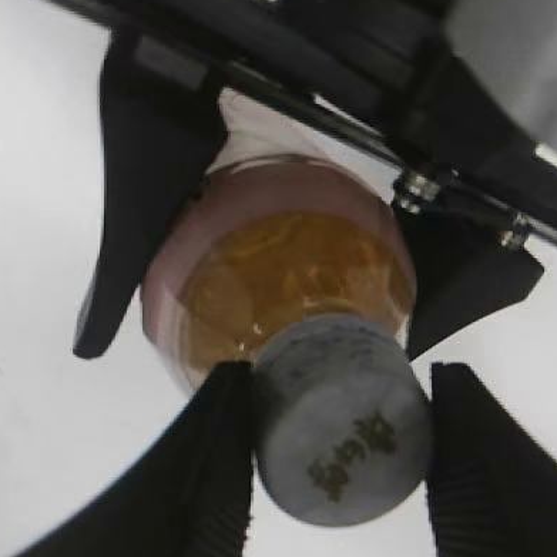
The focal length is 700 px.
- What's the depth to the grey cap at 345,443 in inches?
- 4 inches.
